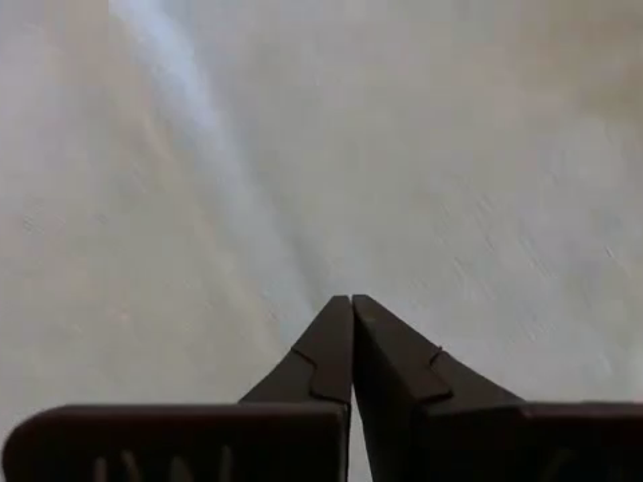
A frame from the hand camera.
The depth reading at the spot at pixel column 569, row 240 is 141 millimetres.
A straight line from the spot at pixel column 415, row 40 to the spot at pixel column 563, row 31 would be 48 millimetres long.
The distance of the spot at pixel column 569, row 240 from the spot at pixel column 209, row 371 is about 125 millimetres.
